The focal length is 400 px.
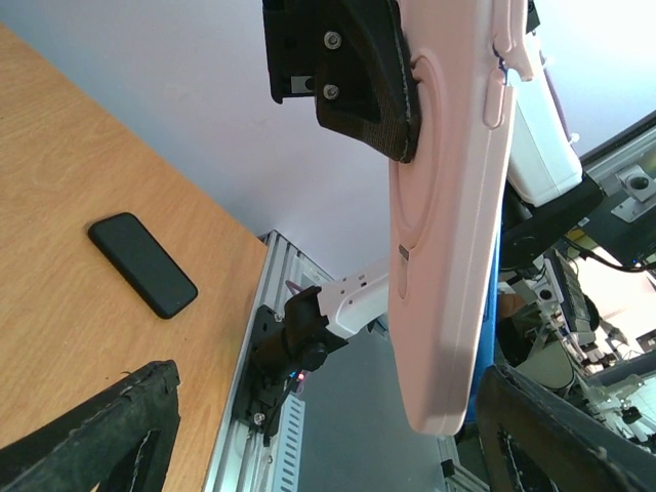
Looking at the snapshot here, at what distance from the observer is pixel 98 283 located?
460mm

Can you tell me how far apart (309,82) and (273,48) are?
2.3 cm

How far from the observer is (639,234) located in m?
0.635

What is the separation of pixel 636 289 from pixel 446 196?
4.076 meters

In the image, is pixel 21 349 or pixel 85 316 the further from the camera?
pixel 85 316

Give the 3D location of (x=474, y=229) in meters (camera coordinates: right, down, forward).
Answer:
(0.033, -0.003, 0.088)

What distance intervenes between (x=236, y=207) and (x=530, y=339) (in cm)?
346.6

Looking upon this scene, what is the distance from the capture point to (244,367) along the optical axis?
55.2 centimetres

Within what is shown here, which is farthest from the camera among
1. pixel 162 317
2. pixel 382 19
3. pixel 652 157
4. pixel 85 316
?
pixel 652 157

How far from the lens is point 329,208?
800 mm

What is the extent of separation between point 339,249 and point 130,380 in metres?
0.785

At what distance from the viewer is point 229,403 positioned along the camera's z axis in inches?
19.85

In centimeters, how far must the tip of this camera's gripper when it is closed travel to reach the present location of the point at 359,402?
67.3

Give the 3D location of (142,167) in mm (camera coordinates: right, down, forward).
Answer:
(-287, -119, 630)

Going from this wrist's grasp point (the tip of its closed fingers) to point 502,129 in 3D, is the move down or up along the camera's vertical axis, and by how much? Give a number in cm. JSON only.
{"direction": "up", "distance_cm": 5.8}

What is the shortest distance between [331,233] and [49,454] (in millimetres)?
782

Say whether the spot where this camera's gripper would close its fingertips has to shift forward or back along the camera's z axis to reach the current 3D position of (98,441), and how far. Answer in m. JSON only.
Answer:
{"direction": "back", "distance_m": 0.029}

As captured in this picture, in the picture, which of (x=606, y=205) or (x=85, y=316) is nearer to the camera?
(x=85, y=316)

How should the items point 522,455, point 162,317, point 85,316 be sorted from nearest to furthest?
point 522,455, point 85,316, point 162,317

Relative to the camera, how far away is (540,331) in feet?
11.148

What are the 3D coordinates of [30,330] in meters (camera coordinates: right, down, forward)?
(-0.280, 0.083, 0.378)

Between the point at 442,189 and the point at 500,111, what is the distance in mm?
20

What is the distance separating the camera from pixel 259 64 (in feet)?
2.106

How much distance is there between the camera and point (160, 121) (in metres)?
0.693

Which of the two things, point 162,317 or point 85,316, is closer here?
point 85,316

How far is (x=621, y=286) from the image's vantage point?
3.251 m

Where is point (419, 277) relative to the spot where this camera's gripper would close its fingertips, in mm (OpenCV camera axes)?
(24, -25, 10)
